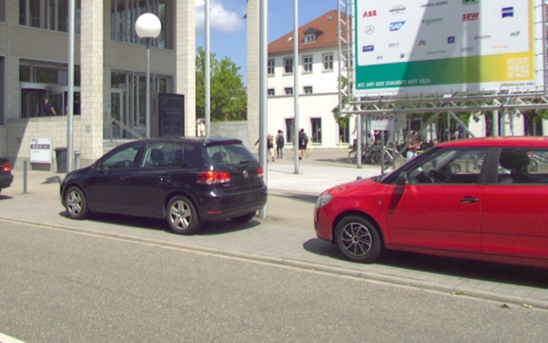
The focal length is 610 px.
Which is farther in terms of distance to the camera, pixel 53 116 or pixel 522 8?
pixel 53 116

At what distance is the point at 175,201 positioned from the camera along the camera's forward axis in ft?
31.2

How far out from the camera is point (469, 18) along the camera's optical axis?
35.5ft

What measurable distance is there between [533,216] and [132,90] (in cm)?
2557

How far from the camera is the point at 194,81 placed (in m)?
25.7

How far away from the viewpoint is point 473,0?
1079 centimetres

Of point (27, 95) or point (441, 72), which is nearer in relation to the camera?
point (441, 72)

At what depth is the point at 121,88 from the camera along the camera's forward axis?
1197 inches

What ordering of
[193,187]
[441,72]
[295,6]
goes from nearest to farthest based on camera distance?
[193,187]
[441,72]
[295,6]

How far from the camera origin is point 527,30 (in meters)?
10.4

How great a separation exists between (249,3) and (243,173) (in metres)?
21.9

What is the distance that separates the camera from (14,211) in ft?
38.7

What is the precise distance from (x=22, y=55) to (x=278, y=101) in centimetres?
3829

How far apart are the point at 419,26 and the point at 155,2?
2354 cm

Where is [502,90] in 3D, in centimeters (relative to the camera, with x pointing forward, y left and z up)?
(1135, -383, 138)

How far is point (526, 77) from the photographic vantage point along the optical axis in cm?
1049

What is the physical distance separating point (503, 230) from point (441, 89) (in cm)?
463

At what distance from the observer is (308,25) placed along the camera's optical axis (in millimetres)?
75877

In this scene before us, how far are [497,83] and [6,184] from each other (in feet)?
33.7

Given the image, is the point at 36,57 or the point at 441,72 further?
the point at 36,57

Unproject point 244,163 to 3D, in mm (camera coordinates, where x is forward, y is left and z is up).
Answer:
(9772, 488, 116)

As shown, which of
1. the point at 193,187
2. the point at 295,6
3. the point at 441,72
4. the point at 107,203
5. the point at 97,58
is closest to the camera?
the point at 193,187

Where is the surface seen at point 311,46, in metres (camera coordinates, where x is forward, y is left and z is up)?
(70.92, -4.08, 13.95)
